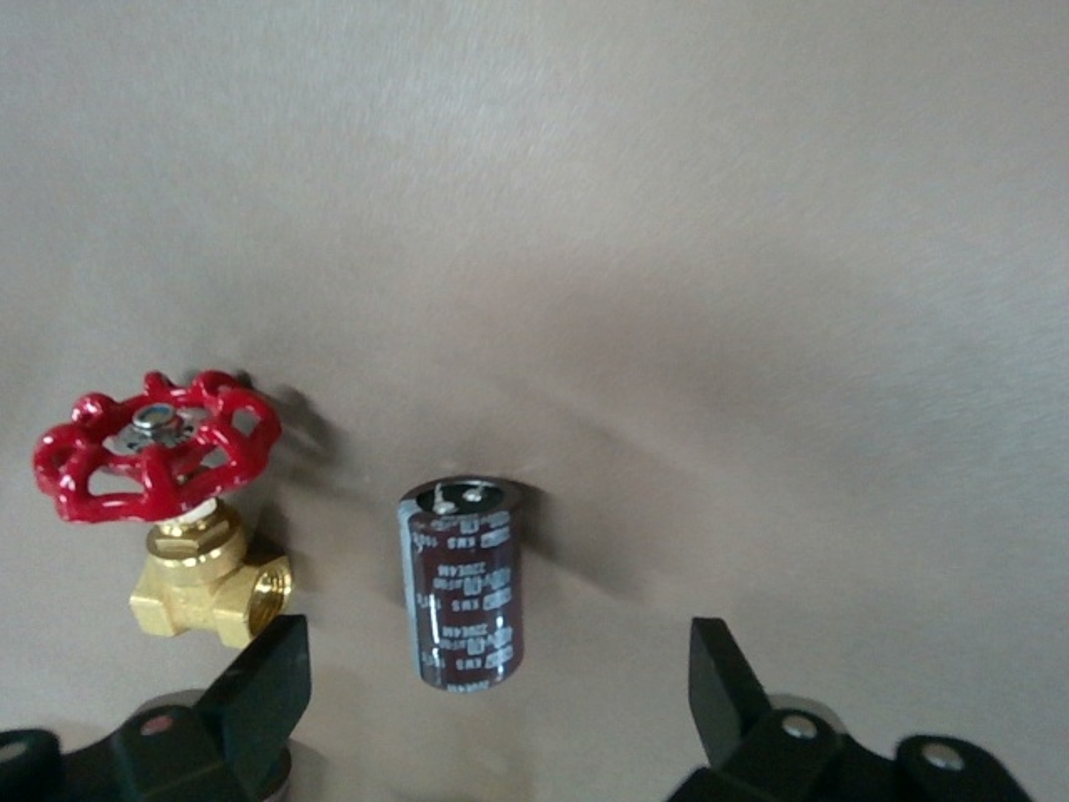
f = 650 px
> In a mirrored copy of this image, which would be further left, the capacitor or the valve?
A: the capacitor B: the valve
A
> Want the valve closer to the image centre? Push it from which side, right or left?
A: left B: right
A
